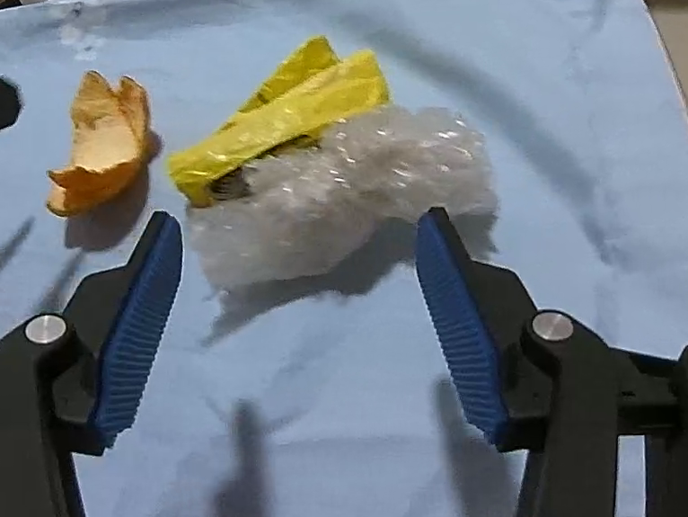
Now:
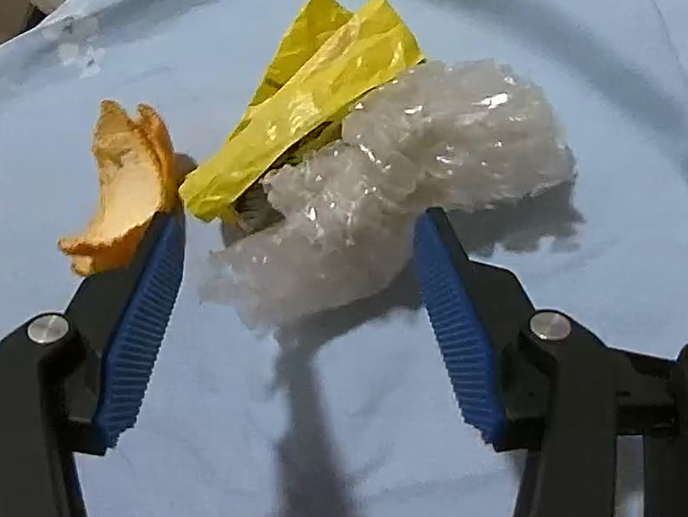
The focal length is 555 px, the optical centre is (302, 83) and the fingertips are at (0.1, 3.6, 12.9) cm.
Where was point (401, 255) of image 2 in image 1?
[349, 243]
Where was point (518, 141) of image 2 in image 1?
[460, 170]
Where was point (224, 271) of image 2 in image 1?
[198, 227]
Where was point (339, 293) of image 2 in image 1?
[292, 264]
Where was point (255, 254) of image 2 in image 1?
[228, 218]
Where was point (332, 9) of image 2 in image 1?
[326, 52]
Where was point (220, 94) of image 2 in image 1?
[208, 104]
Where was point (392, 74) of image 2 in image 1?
[366, 109]
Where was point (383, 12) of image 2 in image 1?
[369, 63]
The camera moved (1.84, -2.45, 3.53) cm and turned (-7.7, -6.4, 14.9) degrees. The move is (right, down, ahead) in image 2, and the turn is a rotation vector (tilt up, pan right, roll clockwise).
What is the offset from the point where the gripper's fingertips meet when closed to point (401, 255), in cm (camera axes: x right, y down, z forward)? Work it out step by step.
In image 1: (349, 243)
Lens distortion: small
Without the rotation = (349, 243) rotated by (7.7, 6.4, -14.9) degrees = (440, 143)
Parallax in y = 143 − 255 = -112 px
Pixels from centre = 143 − 83 = 60 px
Depth = (focal length × move down − pixels from centre × move ahead) / parallax = (555 × (-2.45) − 60 × 3.53) / (-112) = (-1359.75 − 211.8) / (-112) = -1571.55 / (-112) = 14.0 cm
Right of the camera ≈ 2.6 cm
Down from the camera ≈ 4.5 cm
Offset = (right, down, depth) − fingertips = (2.6, 4.5, 14.0) − (0.1, 3.6, 12.9) = (2.5, 0.9, 1.1) cm
Between the fingers? maybe
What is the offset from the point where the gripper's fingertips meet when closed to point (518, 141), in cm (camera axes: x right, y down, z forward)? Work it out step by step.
In image 1: (460, 170)
Lens distortion: small
Without the rotation = (460, 170) rotated by (7.7, 6.4, -14.9) degrees = (536, 44)
Parallax in y = 44 − 141 = -97 px
Pixels from centre = 44 − 83 = -39 px
Depth = (focal length × move down − pixels from centre × move ahead) / parallax = (555 × (-2.45) − (-39) × 3.53) / (-97) = (-1359.75 − (-137.67)) / (-97) = -1222.08 / (-97) = 12.6 cm
Right of the camera ≈ 5.2 cm
Down from the camera ≈ 1.4 cm
Offset = (right, down, depth) − fingertips = (5.2, 1.4, 12.6) − (0.1, 3.6, 12.9) = (5.1, -2.2, -0.3) cm
Between the fingers? no
